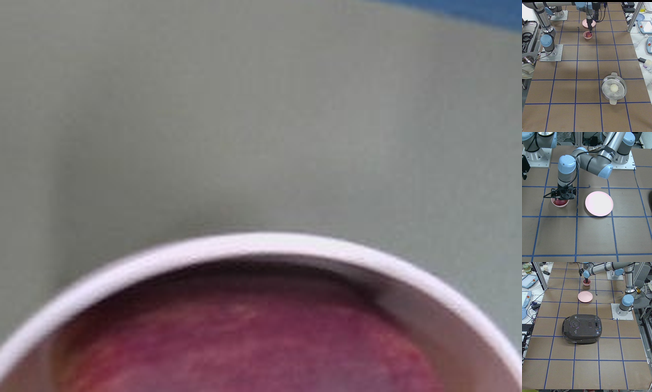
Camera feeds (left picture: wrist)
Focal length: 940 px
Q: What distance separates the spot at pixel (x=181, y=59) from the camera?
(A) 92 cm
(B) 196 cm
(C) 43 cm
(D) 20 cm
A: D
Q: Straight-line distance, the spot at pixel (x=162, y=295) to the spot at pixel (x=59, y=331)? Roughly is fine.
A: 2 cm
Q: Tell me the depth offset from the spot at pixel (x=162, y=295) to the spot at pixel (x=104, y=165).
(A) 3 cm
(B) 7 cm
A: A
